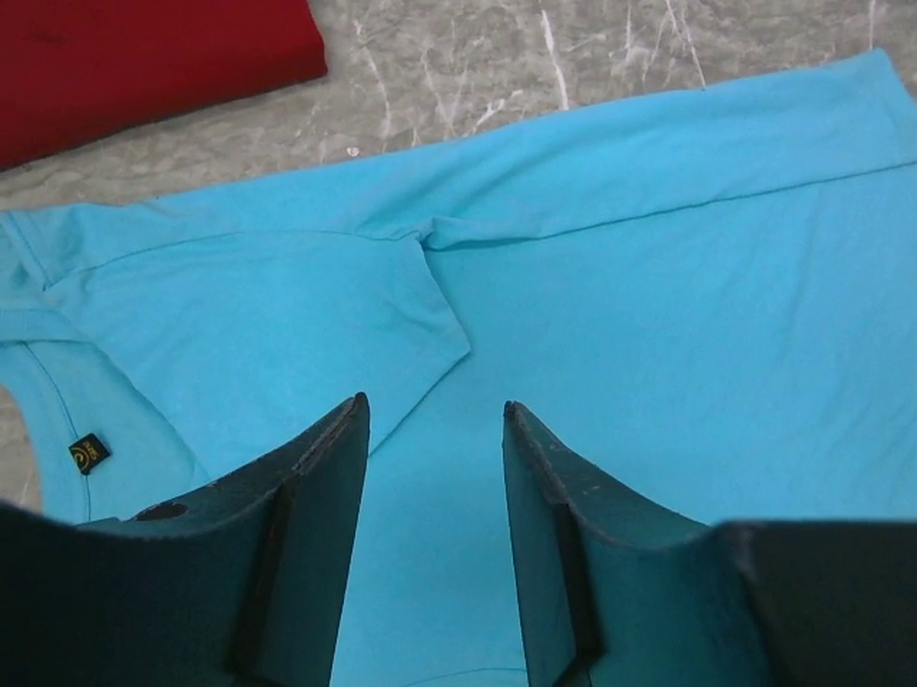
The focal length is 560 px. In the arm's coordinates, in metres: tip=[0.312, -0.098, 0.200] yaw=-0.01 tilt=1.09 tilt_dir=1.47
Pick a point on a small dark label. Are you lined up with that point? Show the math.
Small dark label: pixel (88, 451)
Going straight down, the gripper lands at: (392, 439)
Gap right in the picture ≈ -0.163 m
Gap up in the picture ≈ -0.010 m
Picture right, in the arm's axes = (cos(yaw), sin(yaw)) = (cos(-0.01), sin(-0.01)) = (1.000, -0.010)
Picture up, in the arm's axes = (-sin(yaw), cos(yaw)) = (0.010, 1.000)
Move = gap right * picture right + gap up * picture up = -0.163 * (1.000, -0.010) + (-0.010) * (0.010, 1.000) = (-0.163, -0.008) m
Goal = tip + move = (0.312, -0.098) + (-0.163, -0.008) = (0.149, -0.106) m
Length of the move = sqrt((-0.163)^2 + (-0.008)^2) = 0.163 m
Lined up (within 0.02 m)? 0.163 >= 0.02, so no
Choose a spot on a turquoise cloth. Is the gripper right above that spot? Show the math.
Turquoise cloth: pixel (677, 272)
Going straight down, the gripper lands at: (392, 439)
Gap right in the picture ≈ 0.184 m
Gap up in the picture ≈ 0.112 m
Picture right, in the arm's axes = (cos(yaw), sin(yaw)) = (cos(-0.01), sin(-0.01)) = (1.000, -0.010)
Picture up, in the arm's axes = (-sin(yaw), cos(yaw)) = (0.010, 1.000)
Move = gap right * picture right + gap up * picture up = 0.184 * (1.000, -0.010) + 0.112 * (0.010, 1.000) = (0.185, 0.110) m
Goal = tip + move = (0.312, -0.098) + (0.185, 0.110) = (0.497, 0.012) m
Length of the move = sqrt(0.185^2 + 0.110^2) = 0.215 m
Lined up (within 0.02 m)? 0.215 >= 0.02, so no
